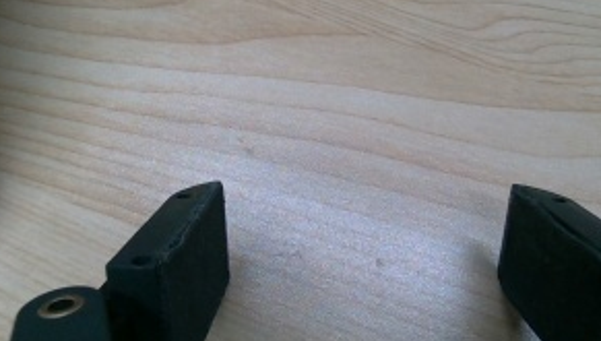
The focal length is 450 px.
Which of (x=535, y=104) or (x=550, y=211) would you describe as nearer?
(x=550, y=211)

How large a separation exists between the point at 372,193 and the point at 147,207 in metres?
0.058

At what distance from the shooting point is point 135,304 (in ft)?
0.212

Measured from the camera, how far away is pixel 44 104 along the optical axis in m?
0.137

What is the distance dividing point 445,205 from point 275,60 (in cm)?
6.9

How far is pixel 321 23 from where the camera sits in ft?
0.495

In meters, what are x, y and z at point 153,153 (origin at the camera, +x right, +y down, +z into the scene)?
(-0.040, -0.004, 0.126)

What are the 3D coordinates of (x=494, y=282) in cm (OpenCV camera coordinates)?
(4.6, 2.6, 10.2)

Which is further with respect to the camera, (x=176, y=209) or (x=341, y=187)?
(x=341, y=187)

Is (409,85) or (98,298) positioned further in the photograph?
(409,85)

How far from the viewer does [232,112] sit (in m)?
0.132

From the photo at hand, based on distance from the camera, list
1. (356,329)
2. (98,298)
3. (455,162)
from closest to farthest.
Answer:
(98,298) → (356,329) → (455,162)

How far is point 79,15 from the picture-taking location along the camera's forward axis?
15.7cm

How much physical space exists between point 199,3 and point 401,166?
0.300ft

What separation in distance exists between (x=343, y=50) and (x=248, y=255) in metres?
0.073

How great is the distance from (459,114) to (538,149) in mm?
24

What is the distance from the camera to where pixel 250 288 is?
0.342 ft

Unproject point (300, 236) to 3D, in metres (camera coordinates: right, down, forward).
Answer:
(0.000, 0.016, 0.110)

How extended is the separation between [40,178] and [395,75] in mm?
104

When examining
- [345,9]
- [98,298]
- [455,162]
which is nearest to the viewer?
[98,298]

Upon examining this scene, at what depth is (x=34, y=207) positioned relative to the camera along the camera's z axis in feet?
0.390

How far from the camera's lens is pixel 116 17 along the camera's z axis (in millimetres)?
156

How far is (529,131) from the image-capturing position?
124 mm
